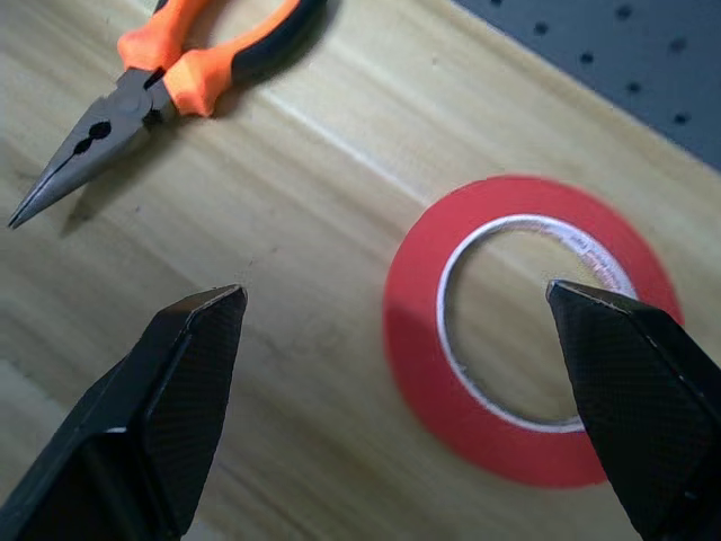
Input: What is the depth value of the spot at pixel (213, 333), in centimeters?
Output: 8.1
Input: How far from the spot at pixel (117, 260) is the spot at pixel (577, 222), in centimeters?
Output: 17.0
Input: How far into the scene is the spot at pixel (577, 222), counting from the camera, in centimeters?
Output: 16.8
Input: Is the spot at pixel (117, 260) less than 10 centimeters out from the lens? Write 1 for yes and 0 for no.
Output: 0
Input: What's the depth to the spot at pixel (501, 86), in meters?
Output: 0.192
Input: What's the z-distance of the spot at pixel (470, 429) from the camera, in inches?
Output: 5.7
